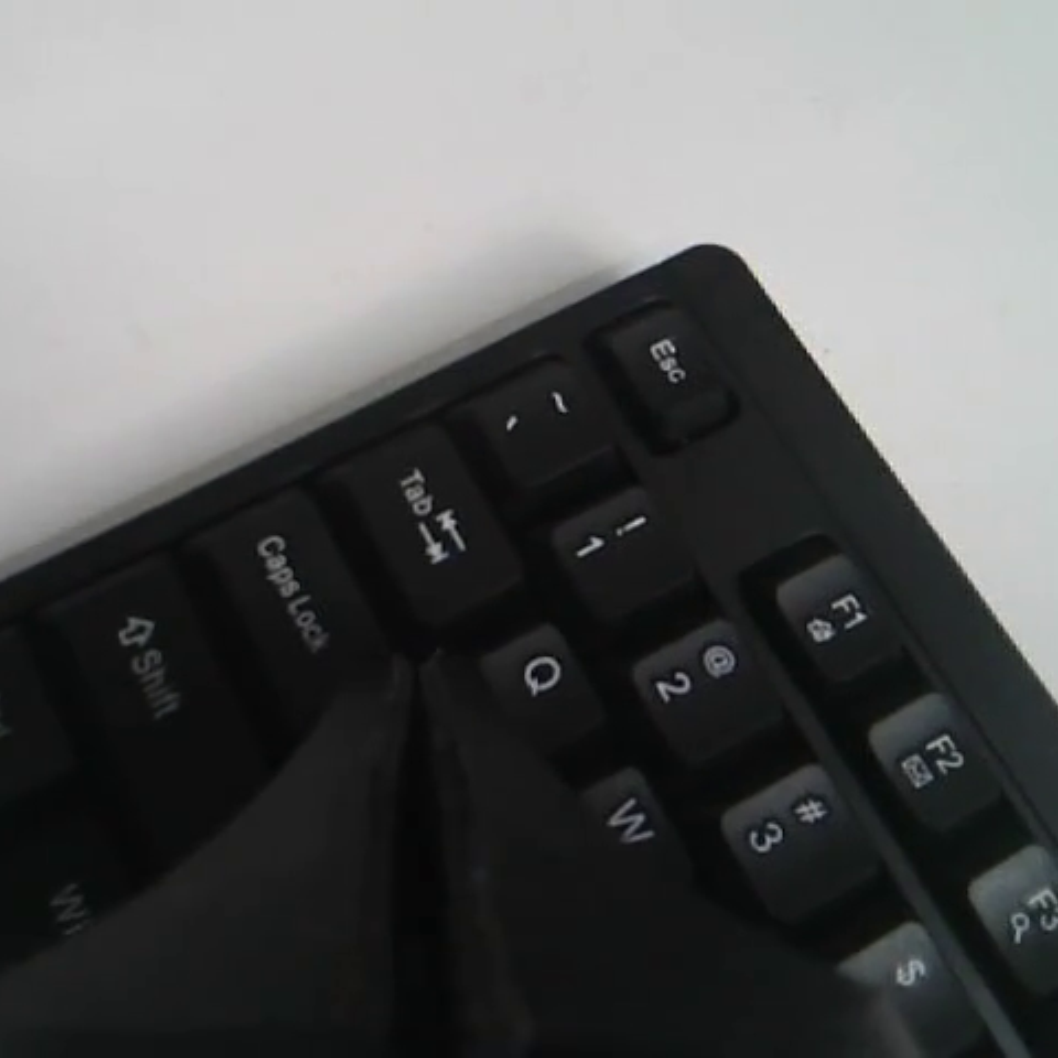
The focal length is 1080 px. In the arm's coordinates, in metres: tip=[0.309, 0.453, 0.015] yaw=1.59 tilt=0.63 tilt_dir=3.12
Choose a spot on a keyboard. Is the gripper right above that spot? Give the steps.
Keyboard: at (629, 508)
Going straight down, the gripper lands at: (401, 789)
Offset right in the picture ≈ 0.027 m
Offset up in the picture ≈ 0.033 m
Picture right, in the arm's axes = (cos(yaw), sin(yaw)) = (cos(1.59), sin(1.59)) = (-0.019, 1.000)
Picture up, in the arm's axes = (-sin(yaw), cos(yaw)) = (-1.000, -0.019)
Move = offset right × picture right + offset up × picture up = 0.027 × (-0.019, 1.000) + 0.033 × (-1.000, -0.019) = (-0.034, 0.026) m
Goal = tip + move = (0.309, 0.453) + (-0.034, 0.026) = (0.275, 0.479) m
Length of the move = √((-0.034)² + 0.026²) = 0.043 m
Lined up (within 0.02 m)? 0.043 ≥ 0.02, so no
